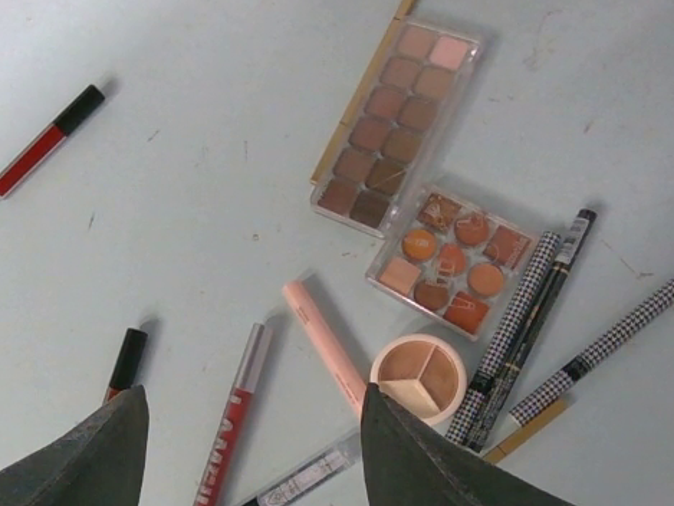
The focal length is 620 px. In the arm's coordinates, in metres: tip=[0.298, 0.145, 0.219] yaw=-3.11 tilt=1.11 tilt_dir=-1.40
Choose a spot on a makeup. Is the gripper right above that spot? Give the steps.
Makeup: at (259, 337)
Spot straight below the gripper: (349, 436)
Error right in the picture ≈ -0.049 m
Error up in the picture ≈ 0.057 m
Picture right, in the arm's axes = (cos(yaw), sin(yaw)) = (cos(-3.11), sin(-3.11)) = (-1.000, -0.032)
Picture up, in the arm's axes = (-sin(yaw), cos(yaw)) = (0.032, -1.000)
Move = error right × picture right + error up × picture up = -0.049 × (-1.000, -0.032) + 0.057 × (0.032, -1.000) = (0.051, -0.055) m
New position = tip + move = (0.298, 0.145) + (0.051, -0.055) = (0.349, 0.090) m
Length of the move = √(0.051² + (-0.055)²) = 0.075 m
Lined up (within 0.02 m)? 0.075 ≥ 0.02, so no
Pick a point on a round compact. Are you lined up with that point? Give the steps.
Round compact: at (420, 375)
Spot straight below the gripper: (349, 436)
Error right in the picture ≈ 0.040 m
Error up in the picture ≈ 0.031 m
Picture right, in the arm's axes = (cos(yaw), sin(yaw)) = (cos(-3.11), sin(-3.11)) = (-1.000, -0.032)
Picture up, in the arm's axes = (-sin(yaw), cos(yaw)) = (0.032, -1.000)
Move = error right × picture right + error up × picture up = 0.040 × (-1.000, -0.032) + 0.031 × (0.032, -1.000) = (-0.039, -0.032) m
New position = tip + move = (0.298, 0.145) + (-0.039, -0.032) = (0.259, 0.113) m
Length of the move = √((-0.039)² + (-0.032)²) = 0.050 m
Lined up (within 0.02 m)? 0.050 ≥ 0.02, so no
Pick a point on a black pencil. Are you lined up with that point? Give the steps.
Black pencil: at (572, 243)
Spot straight below the gripper: (349, 436)
Error right in the picture ≈ 0.121 m
Error up in the picture ≈ 0.098 m
Picture right, in the arm's axes = (cos(yaw), sin(yaw)) = (cos(-3.11), sin(-3.11)) = (-1.000, -0.032)
Picture up, in the arm's axes = (-sin(yaw), cos(yaw)) = (0.032, -1.000)
Move = error right × picture right + error up × picture up = 0.121 × (-1.000, -0.032) + 0.098 × (0.032, -1.000) = (-0.118, -0.102) m
New position = tip + move = (0.298, 0.145) + (-0.118, -0.102) = (0.180, 0.043) m
Length of the move = √((-0.118)² + (-0.102)²) = 0.156 m
Lined up (within 0.02 m)? 0.156 ≥ 0.02, so no
